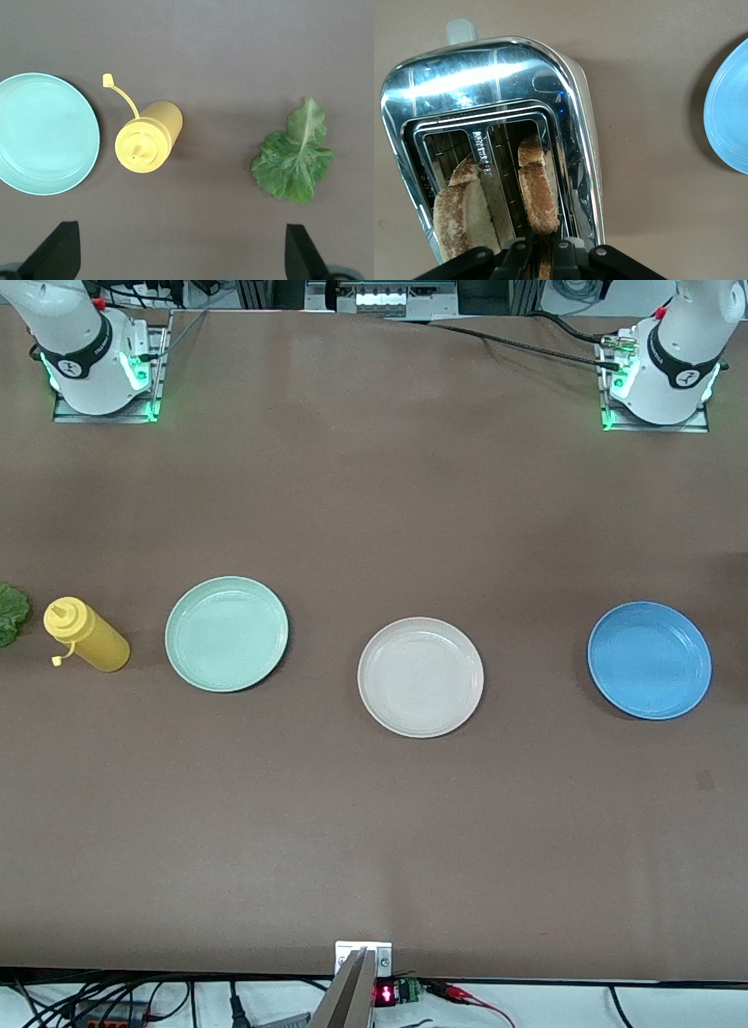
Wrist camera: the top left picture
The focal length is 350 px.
What distance lies between the lettuce leaf located at (294, 158) and the tips of the gripper?

40.7 centimeters

